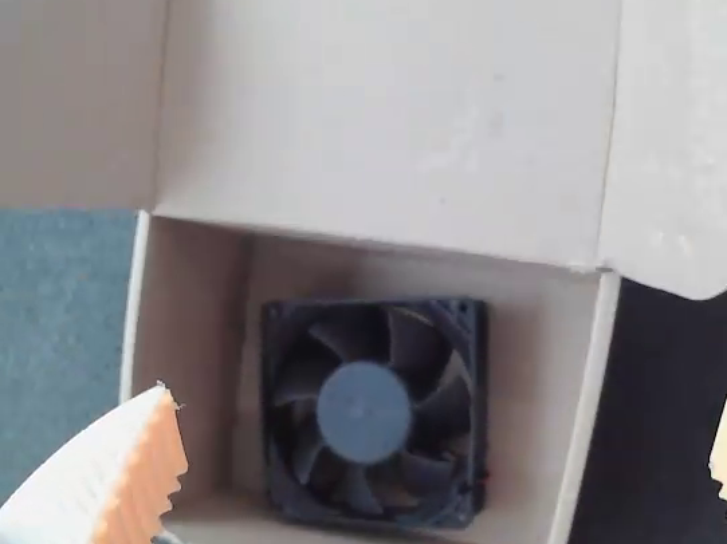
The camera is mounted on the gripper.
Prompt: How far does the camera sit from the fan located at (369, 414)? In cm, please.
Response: 30.3

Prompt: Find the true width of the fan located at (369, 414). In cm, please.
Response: 9.5

